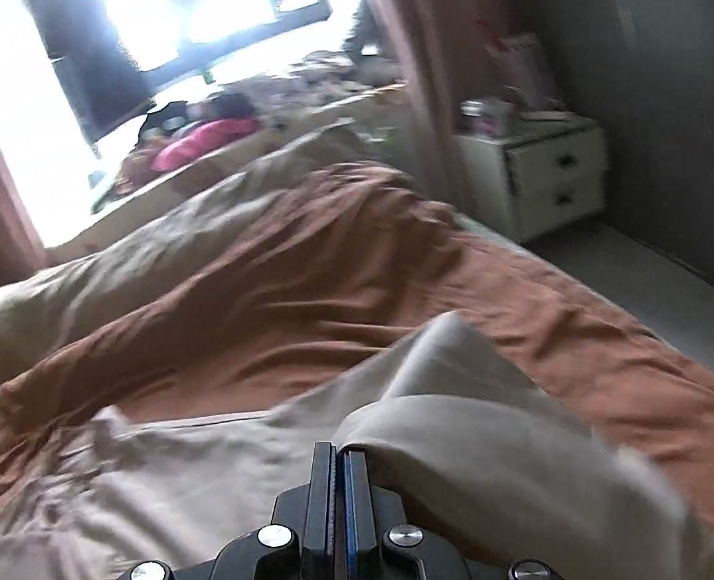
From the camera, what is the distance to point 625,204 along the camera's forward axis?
4.246 feet

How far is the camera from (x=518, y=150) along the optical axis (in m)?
1.157

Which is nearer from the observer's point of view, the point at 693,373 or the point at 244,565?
the point at 244,565

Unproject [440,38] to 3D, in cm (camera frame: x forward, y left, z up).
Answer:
(124.6, -29.5, 87.6)

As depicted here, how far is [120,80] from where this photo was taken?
55.09 inches

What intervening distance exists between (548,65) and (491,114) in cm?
38.1

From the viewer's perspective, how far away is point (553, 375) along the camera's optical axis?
1.203ft

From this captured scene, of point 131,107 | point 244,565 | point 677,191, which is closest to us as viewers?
point 244,565

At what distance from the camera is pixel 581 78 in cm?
123.4

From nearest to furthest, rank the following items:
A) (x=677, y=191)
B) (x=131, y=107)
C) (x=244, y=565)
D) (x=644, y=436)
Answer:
(x=244, y=565) → (x=644, y=436) → (x=677, y=191) → (x=131, y=107)

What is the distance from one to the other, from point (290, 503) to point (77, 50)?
1971 millimetres

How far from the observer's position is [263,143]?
1.465m

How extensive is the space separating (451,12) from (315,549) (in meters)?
1.578

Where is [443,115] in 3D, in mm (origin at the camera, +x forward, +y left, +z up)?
(1375, -306, 622)

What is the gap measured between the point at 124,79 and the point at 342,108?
928mm

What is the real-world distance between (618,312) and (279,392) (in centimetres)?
40.1

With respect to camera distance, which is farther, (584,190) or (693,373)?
(584,190)

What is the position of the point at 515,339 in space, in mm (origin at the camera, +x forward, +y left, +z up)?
(428, -170, -50)

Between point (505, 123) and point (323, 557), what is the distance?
1.360 meters

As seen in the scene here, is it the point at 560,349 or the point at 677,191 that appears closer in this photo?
the point at 560,349

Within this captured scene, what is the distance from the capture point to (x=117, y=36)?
4.250ft

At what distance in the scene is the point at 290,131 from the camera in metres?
1.470

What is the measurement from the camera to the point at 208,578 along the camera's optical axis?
0.060 metres
